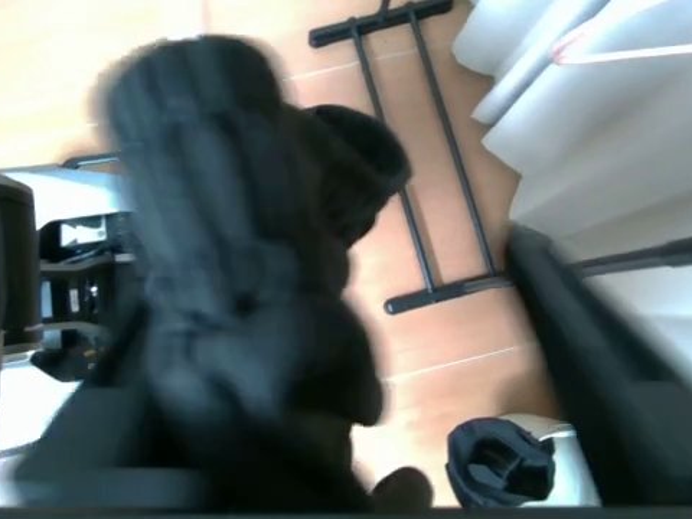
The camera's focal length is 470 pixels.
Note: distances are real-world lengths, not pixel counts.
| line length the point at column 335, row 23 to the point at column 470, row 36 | 34.3 cm |
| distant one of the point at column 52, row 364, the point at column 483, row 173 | the point at column 483, row 173 |
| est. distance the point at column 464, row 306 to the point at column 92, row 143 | 101.5 cm |
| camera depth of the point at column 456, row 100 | 119.3 cm |
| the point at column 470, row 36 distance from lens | 110.2 cm |
